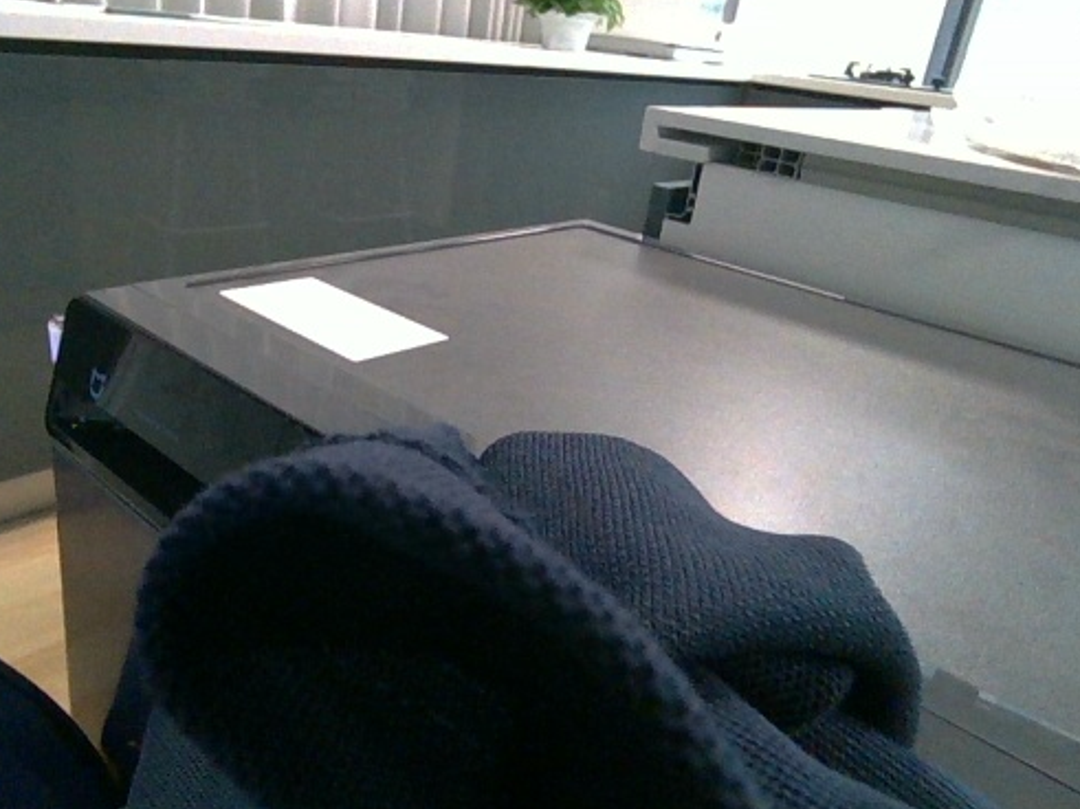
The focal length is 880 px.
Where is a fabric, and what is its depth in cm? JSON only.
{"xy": [720, 741], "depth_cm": 6.5}
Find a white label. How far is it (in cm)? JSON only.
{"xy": [315, 308], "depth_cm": 52.9}
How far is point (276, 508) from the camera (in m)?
0.07
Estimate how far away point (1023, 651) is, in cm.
30.2
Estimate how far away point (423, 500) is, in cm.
6.7
